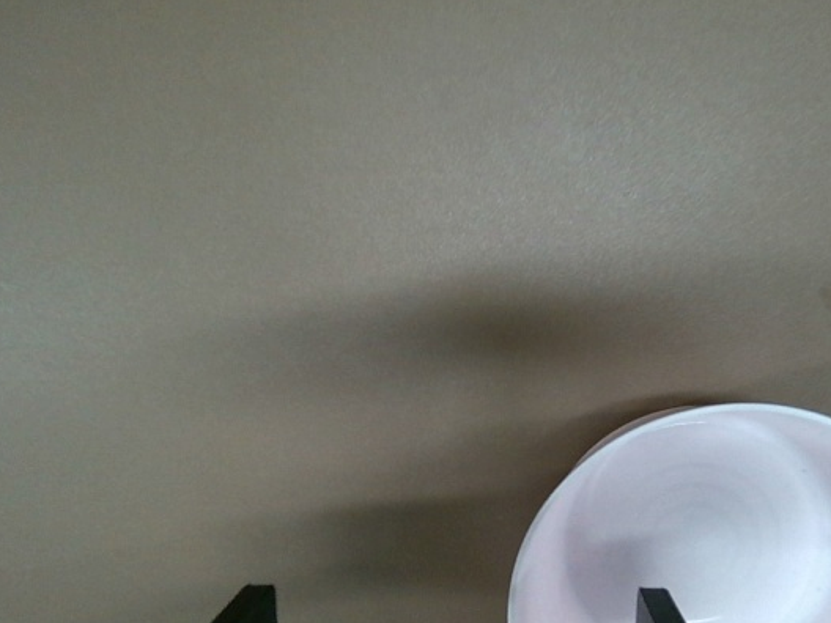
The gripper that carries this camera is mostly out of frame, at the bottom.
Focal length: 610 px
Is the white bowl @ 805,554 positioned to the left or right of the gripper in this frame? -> Right
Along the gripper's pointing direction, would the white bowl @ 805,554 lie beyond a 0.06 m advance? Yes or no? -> No
